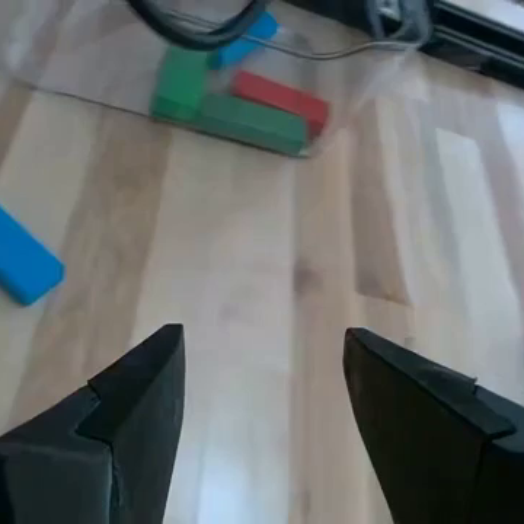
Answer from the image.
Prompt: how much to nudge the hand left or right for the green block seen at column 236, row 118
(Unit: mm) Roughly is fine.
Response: Approximately 6 mm left.

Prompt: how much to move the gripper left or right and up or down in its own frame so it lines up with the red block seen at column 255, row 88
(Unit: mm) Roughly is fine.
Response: Move 8 mm right and 55 mm up.

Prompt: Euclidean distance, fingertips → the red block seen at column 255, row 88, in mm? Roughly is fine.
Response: The gap is 267 mm.

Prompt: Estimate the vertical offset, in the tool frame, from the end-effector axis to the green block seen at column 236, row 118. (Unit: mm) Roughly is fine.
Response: Offset is 35 mm up.

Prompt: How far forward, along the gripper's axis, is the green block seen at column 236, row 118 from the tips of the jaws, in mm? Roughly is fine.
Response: Close to 236 mm.

